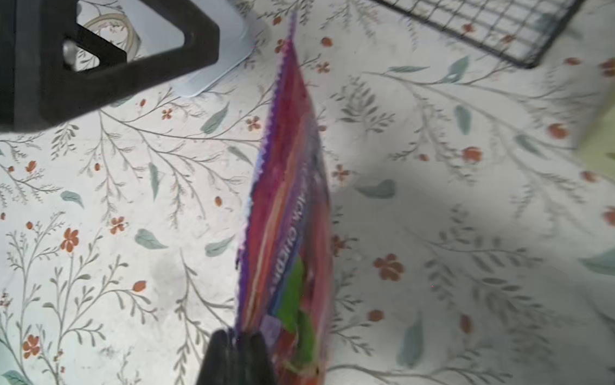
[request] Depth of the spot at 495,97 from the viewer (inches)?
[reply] It's roughly 11.4 inches from the lens.
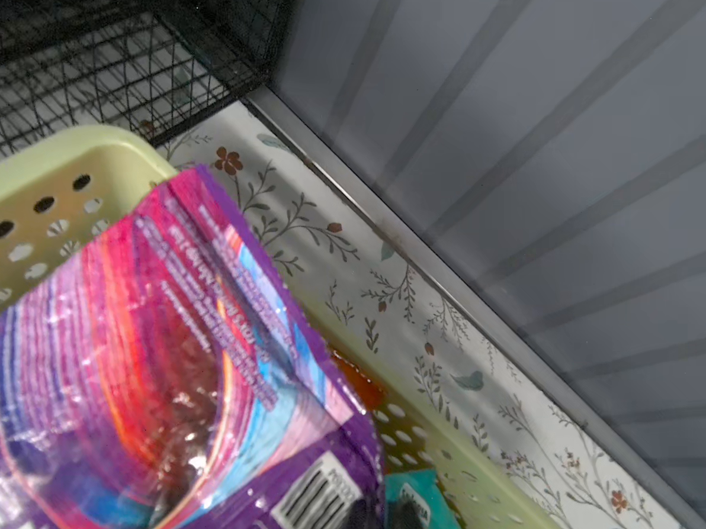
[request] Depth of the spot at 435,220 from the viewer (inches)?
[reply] It's roughly 12.3 inches from the lens.
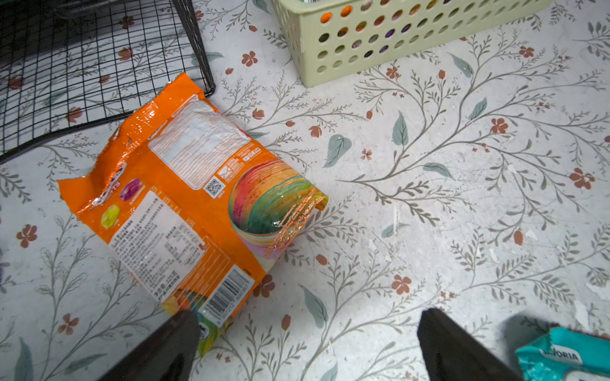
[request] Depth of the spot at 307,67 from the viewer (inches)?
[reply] It's roughly 7.6 inches from the lens.
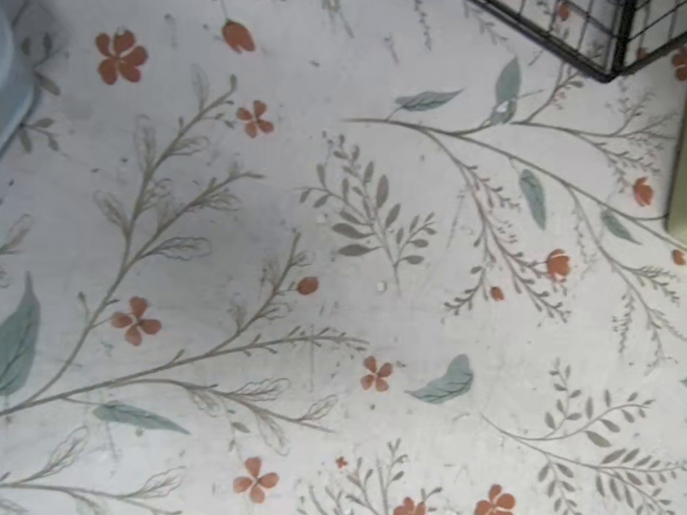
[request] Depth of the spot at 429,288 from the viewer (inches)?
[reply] It's roughly 8.4 inches from the lens.
